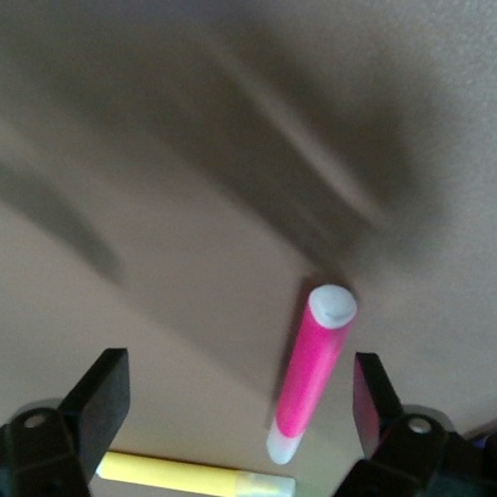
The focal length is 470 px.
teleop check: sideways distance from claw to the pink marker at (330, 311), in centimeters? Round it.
From here, 3 cm to the right.
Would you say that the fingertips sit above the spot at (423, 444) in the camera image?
Yes.
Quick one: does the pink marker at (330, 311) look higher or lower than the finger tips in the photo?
In the photo, the pink marker at (330, 311) appears higher than the finger tips.
